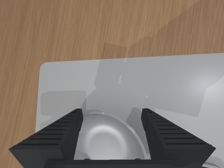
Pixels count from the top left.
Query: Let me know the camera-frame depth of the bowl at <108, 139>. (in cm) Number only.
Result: 15.3
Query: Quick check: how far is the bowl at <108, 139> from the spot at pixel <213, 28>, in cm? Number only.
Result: 18.9
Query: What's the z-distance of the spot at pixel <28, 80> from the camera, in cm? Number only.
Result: 19.9
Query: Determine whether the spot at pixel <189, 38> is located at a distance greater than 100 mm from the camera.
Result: Yes.
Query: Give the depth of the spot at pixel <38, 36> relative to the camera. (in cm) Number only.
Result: 20.2
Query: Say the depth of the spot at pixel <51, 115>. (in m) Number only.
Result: 0.182
